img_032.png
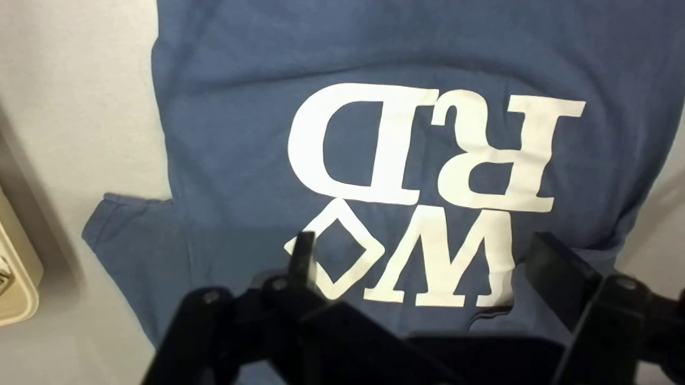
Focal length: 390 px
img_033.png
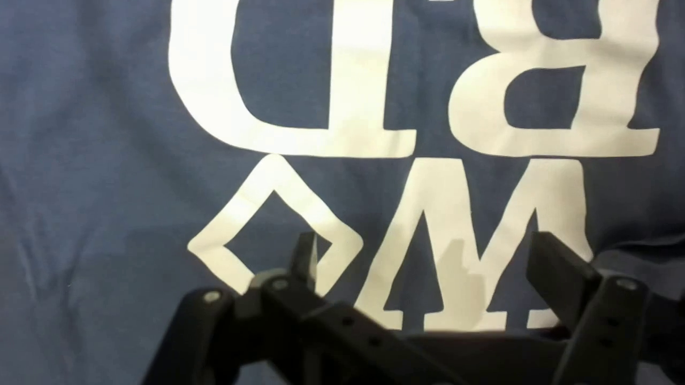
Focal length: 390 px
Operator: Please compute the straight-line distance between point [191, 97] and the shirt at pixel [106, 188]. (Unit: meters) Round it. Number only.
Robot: 0.07
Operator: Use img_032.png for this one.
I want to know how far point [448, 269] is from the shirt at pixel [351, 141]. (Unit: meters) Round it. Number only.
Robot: 0.16
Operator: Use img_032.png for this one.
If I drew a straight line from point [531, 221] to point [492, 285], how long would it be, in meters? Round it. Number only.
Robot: 0.07
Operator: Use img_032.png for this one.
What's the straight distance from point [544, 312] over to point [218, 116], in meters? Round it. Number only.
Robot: 0.37
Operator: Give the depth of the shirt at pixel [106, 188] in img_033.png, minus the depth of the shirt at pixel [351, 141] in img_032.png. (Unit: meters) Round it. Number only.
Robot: -0.14
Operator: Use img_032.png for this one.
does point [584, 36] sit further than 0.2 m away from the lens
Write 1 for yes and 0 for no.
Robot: 1
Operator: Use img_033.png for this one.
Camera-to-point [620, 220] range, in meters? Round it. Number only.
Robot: 0.22
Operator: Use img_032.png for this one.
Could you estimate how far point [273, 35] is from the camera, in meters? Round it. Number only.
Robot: 0.32
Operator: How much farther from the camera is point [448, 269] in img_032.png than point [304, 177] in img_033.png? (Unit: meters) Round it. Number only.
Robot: 0.18
